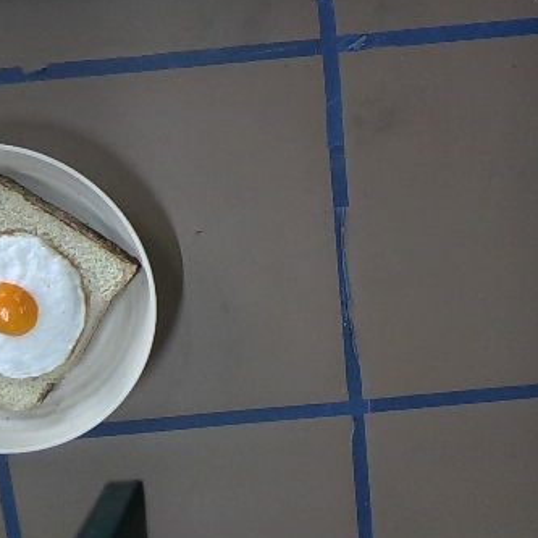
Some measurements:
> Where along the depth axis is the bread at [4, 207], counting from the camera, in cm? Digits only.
45.8
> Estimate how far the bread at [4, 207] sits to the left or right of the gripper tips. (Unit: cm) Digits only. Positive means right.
-20.1
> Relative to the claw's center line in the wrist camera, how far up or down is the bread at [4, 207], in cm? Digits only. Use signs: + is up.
3.4
